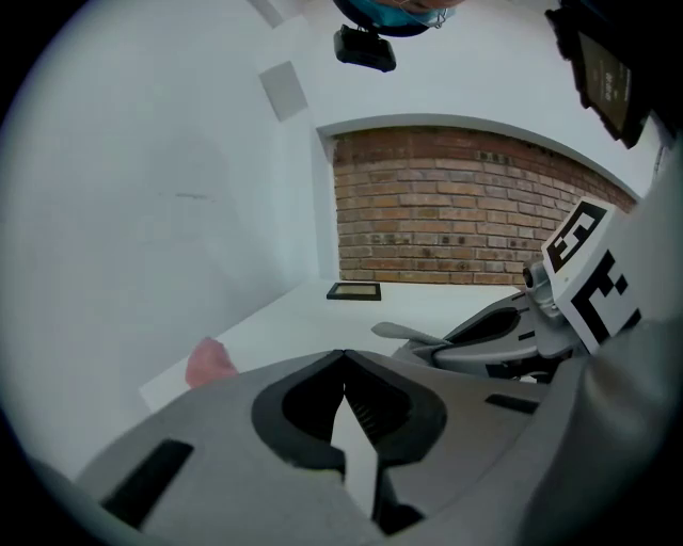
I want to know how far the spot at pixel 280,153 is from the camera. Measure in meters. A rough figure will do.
0.56 m.
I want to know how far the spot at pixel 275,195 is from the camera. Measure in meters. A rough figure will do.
0.58 m.
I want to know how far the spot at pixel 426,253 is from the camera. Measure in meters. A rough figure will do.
0.70 m.
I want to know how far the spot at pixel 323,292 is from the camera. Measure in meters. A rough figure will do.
0.50 m.
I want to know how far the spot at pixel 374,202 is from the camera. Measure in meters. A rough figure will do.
0.71 m.
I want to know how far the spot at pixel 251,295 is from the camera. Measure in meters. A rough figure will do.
0.48 m.
